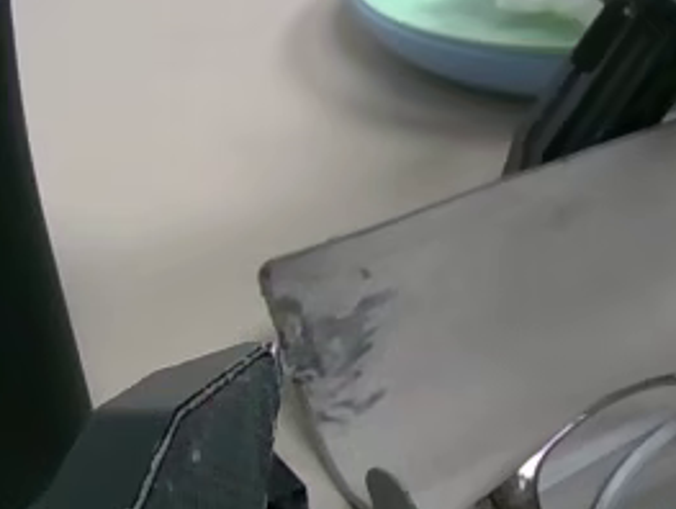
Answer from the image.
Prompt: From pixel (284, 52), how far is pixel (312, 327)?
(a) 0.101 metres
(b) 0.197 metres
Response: b

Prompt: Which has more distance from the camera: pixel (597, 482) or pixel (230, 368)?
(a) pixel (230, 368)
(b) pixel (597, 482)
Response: b

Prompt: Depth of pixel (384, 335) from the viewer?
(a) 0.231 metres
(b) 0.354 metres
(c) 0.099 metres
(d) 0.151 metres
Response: a

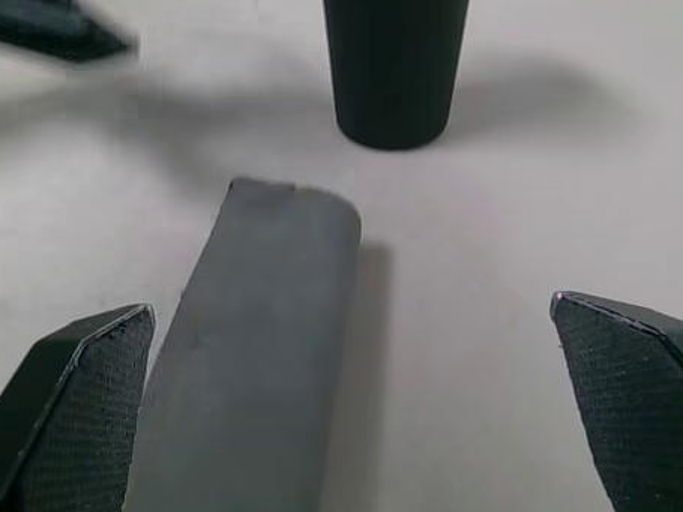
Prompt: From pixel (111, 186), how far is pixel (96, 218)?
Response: 0.021 metres.

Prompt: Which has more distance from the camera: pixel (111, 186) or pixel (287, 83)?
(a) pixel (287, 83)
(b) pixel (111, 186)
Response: a

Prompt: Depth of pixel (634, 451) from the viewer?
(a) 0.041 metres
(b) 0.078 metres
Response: b

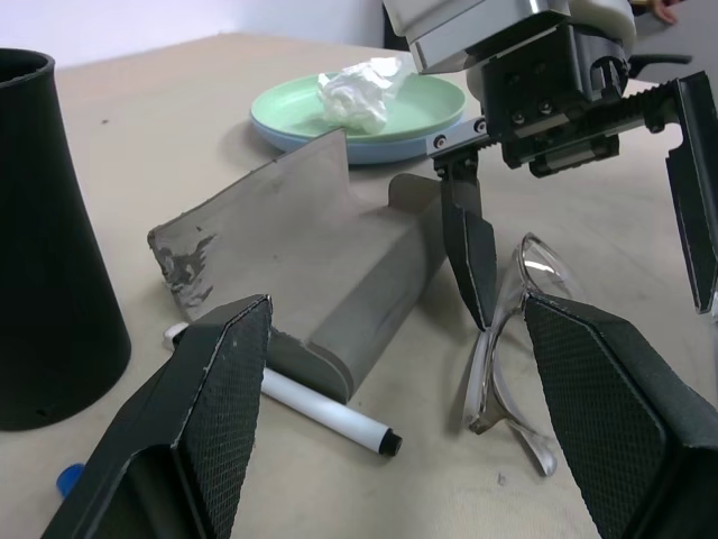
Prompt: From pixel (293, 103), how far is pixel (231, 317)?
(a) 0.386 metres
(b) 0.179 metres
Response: a

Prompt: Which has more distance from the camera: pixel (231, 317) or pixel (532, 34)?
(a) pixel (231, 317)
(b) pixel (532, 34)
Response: b

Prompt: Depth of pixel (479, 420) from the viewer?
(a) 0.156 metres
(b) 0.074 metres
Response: a

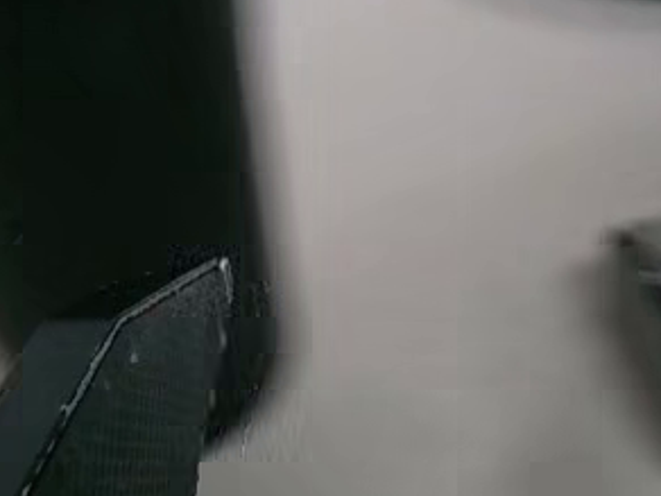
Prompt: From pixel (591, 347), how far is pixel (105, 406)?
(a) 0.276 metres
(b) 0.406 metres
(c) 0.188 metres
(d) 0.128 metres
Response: d

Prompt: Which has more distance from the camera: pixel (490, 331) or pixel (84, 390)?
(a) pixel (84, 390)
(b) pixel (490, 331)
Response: b

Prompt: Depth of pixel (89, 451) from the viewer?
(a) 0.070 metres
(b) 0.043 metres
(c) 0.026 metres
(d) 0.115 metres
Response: a

